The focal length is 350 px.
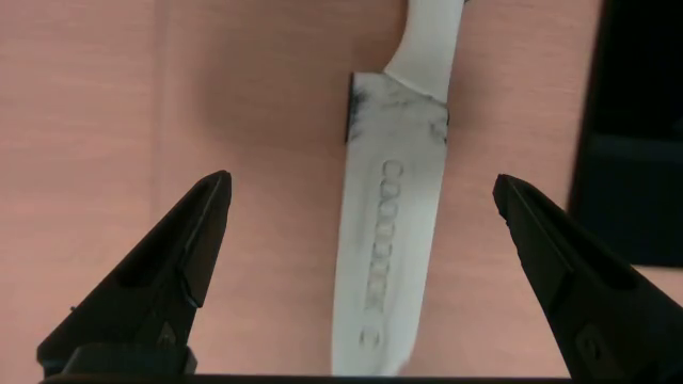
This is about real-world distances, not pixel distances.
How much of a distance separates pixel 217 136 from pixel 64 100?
0.273 ft

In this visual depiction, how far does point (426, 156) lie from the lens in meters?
0.18

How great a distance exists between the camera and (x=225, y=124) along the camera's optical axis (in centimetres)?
18.6

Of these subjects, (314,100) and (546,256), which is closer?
(546,256)

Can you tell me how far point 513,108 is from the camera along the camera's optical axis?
187 millimetres

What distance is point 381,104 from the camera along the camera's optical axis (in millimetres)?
174

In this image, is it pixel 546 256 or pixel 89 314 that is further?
pixel 546 256

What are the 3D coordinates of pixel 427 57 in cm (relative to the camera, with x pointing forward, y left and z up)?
(17.1, -4.3, 6.5)

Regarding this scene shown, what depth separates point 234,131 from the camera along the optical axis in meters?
0.19

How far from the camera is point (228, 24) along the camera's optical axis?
18.2cm

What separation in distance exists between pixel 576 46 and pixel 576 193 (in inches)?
3.11

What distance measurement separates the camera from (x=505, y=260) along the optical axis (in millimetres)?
195

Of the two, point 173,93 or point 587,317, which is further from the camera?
point 173,93

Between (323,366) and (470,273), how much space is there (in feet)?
0.32

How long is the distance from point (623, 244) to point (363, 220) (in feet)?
0.49

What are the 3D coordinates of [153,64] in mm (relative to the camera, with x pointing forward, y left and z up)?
(183, 99, 66)

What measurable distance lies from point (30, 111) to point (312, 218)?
161 mm

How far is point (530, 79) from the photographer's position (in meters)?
0.19

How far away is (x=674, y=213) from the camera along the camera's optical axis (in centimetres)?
19.4

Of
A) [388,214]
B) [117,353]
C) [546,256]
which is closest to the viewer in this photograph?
[117,353]

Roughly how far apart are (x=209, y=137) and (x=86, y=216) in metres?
0.08

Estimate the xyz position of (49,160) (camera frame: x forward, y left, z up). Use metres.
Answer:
(0.186, 0.157, 0.016)

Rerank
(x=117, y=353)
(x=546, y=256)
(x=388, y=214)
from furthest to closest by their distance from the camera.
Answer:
(x=388, y=214) > (x=546, y=256) > (x=117, y=353)
